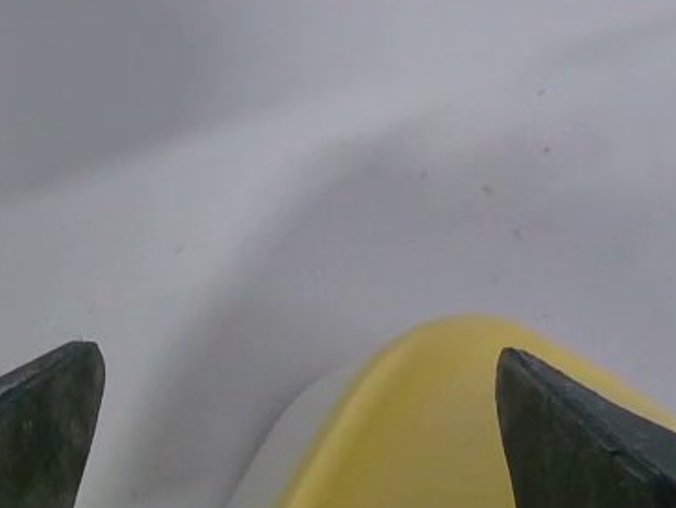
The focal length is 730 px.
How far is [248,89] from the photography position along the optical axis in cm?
29.2

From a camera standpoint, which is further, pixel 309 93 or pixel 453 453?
pixel 309 93

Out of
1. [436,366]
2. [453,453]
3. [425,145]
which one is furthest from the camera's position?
[425,145]

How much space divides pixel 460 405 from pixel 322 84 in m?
0.16

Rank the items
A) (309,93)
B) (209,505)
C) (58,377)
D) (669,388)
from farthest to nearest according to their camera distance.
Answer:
(669,388)
(309,93)
(209,505)
(58,377)

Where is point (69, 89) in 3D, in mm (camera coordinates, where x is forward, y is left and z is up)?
(253, 95, 58)

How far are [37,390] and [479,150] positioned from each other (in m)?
0.29

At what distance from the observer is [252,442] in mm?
289

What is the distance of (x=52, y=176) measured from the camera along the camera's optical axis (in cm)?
24.9

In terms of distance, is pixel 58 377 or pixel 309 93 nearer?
pixel 58 377

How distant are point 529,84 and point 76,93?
0.23 meters

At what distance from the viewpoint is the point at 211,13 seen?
0.28 meters

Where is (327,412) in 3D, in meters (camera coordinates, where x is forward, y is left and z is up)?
(0.227, 0.003, -0.050)

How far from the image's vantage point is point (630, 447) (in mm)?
102

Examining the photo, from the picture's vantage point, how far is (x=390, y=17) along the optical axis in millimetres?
333

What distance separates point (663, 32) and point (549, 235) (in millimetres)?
165

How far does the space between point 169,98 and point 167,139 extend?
0.051 feet

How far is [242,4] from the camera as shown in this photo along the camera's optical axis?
291 mm

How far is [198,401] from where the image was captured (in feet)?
0.91

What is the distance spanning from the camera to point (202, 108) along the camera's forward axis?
0.28 meters

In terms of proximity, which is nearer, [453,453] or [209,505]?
[453,453]

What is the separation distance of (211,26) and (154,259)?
9.4cm

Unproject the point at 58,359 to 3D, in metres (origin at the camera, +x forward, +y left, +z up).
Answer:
(0.123, 0.048, -0.018)
